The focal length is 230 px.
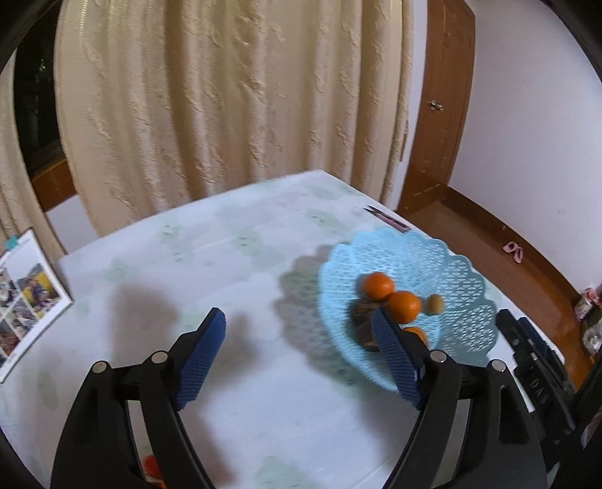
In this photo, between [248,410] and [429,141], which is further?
[429,141]

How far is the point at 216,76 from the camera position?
46.4 cm

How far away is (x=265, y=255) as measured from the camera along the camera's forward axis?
323 mm

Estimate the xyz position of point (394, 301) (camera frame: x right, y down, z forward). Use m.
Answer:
(0.101, 0.056, 0.226)

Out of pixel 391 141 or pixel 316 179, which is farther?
pixel 391 141

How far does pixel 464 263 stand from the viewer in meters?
0.243

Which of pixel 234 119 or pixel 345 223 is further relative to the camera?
pixel 234 119

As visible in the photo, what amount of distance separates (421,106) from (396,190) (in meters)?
0.601

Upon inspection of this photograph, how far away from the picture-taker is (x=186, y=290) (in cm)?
27.0

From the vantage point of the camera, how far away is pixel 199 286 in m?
0.277

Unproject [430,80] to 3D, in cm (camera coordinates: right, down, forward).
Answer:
(80.8, -103.4, 96.7)

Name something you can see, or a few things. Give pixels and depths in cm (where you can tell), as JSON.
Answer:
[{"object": "small orange fruit", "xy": [151, 465]}, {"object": "small tan fruit", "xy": [435, 304], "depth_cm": 23.6}, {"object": "light blue lattice basket", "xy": [463, 278], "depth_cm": 24.1}, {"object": "photo booklet", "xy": [26, 297]}]

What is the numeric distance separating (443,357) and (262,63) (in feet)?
2.032

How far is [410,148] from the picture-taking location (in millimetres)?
1233

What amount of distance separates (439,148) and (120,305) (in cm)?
204.5

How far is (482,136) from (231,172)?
7.340ft

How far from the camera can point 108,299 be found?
242 millimetres

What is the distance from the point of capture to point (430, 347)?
0.699ft
